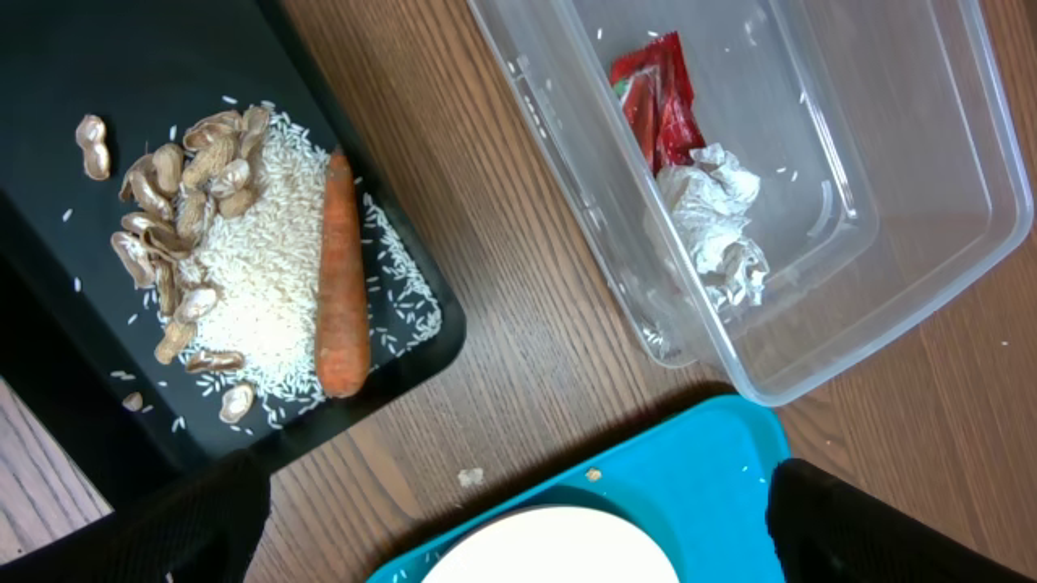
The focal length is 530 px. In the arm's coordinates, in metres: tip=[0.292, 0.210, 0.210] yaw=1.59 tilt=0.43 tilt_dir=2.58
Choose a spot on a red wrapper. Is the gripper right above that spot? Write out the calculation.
Red wrapper: at (650, 80)
Where the gripper would land: (427, 316)
Gap right in the picture ≈ 0.120 m
Gap up in the picture ≈ 0.133 m
Picture right, in the arm's axes = (cos(yaw), sin(yaw)) = (cos(1.59), sin(1.59)) = (-0.019, 1.000)
Picture up, in the arm's axes = (-sin(yaw), cos(yaw)) = (-1.000, -0.019)
Move = gap right × picture right + gap up × picture up = 0.120 × (-0.019, 1.000) + 0.133 × (-1.000, -0.019) = (-0.135, 0.117) m
New position = tip + move = (0.292, 0.210) + (-0.135, 0.117) = (0.157, 0.327) m
Distance to move = √((-0.135)² + 0.117²) = 0.179 m
Lined up (within 0.02 m)? 0.179 ≥ 0.02, so no
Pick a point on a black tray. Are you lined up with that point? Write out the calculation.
Black tray: at (135, 62)
Where the gripper would land: (427, 316)
Gap right in the picture ≈ -0.141 m
Gap up in the picture ≈ 0.131 m
Picture right, in the arm's axes = (cos(yaw), sin(yaw)) = (cos(1.59), sin(1.59)) = (-0.019, 1.000)
Picture up, in the arm's axes = (-sin(yaw), cos(yaw)) = (-1.000, -0.019)
Move = gap right × picture right + gap up × picture up = -0.141 × (-0.019, 1.000) + 0.131 × (-1.000, -0.019) = (-0.128, -0.143) m
New position = tip + move = (0.292, 0.210) + (-0.128, -0.143) = (0.164, 0.067) m
Distance to move = √((-0.128)² + (-0.143)²) = 0.192 m
Lined up (within 0.02 m)? 0.192 ≥ 0.02, so no
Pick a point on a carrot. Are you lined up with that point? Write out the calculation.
Carrot: at (344, 345)
Where the gripper would land: (427, 316)
Gap right in the picture ≈ -0.044 m
Gap up in the picture ≈ -0.009 m
Picture right, in the arm's axes = (cos(yaw), sin(yaw)) = (cos(1.59), sin(1.59)) = (-0.019, 1.000)
Picture up, in the arm's axes = (-sin(yaw), cos(yaw)) = (-1.000, -0.019)
Move = gap right × picture right + gap up × picture up = -0.044 × (-0.019, 1.000) + (-0.009) × (-1.000, -0.019) = (0.010, -0.044) m
New position = tip + move = (0.292, 0.210) + (0.010, -0.044) = (0.302, 0.166) m
Distance to move = √(0.010² + (-0.044)²) = 0.045 m
Lined up (within 0.02 m)? 0.045 ≥ 0.02, so no
